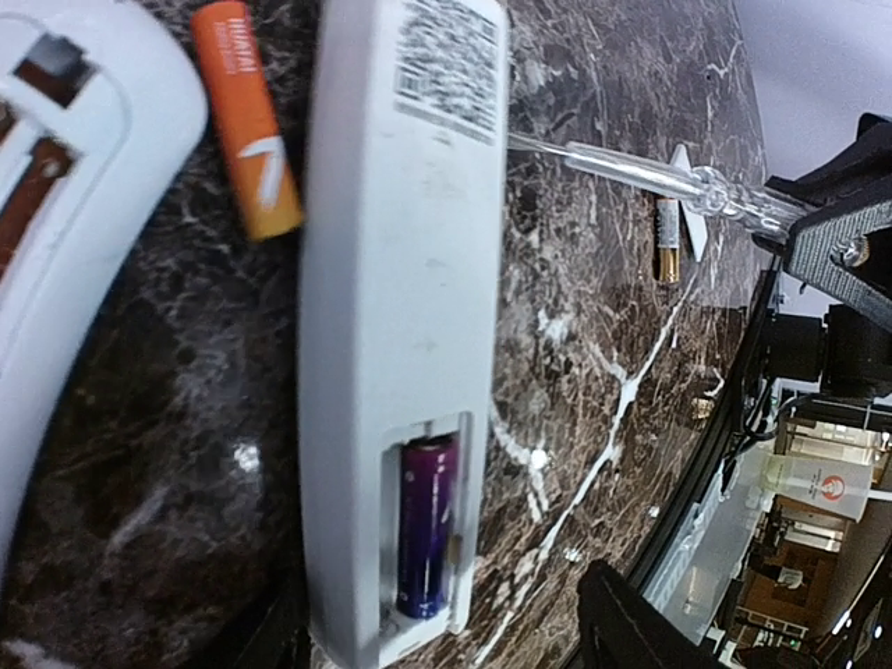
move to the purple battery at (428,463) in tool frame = 0.1 inches left, 1.2 inches up and 0.3 inches forward
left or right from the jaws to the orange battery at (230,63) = left
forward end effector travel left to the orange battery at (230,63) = 0.6 inches
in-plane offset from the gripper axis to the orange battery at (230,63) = 1.4 inches left and 4.0 inches up
